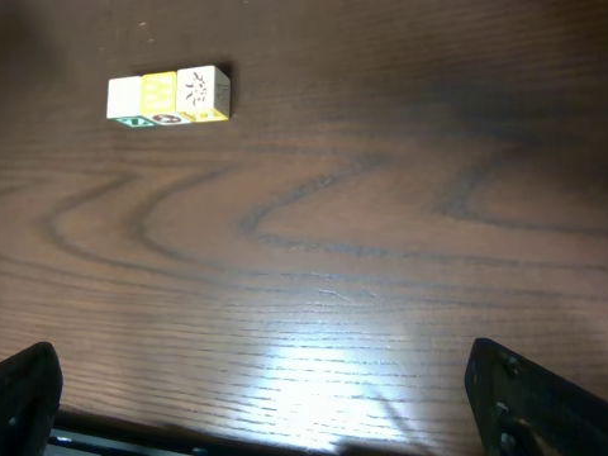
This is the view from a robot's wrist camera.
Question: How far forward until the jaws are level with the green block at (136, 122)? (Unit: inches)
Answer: approximately 10.0in

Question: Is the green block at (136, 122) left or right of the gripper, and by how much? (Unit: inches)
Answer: 3.7in to the left

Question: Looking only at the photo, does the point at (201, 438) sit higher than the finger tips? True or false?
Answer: false

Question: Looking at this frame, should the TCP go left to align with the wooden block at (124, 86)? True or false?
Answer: true

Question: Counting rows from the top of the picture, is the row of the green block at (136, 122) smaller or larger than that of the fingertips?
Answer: smaller

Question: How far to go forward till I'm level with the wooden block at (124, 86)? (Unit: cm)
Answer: approximately 24.8cm

